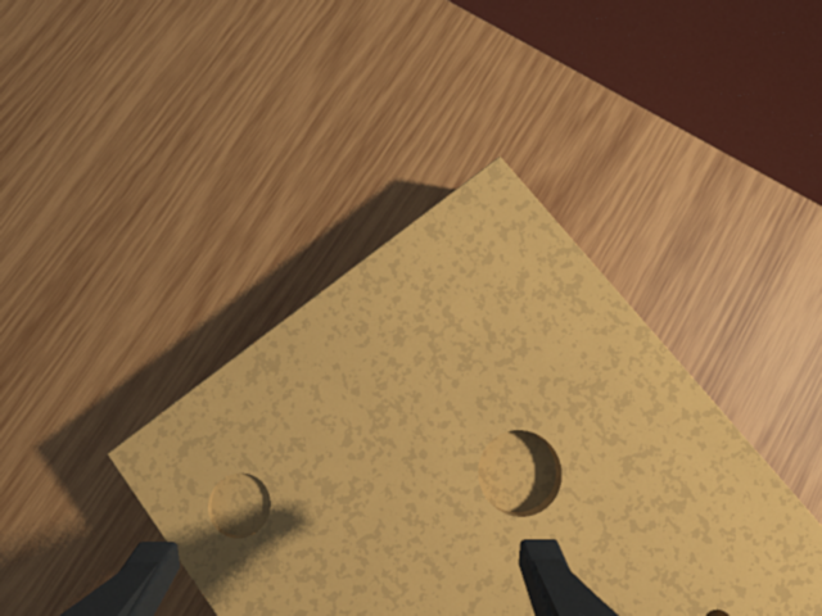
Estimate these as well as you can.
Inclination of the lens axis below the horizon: 81 deg
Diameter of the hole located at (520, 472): 0.03 meters
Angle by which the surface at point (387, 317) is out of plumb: 90 deg
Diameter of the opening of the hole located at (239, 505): 0.02 meters
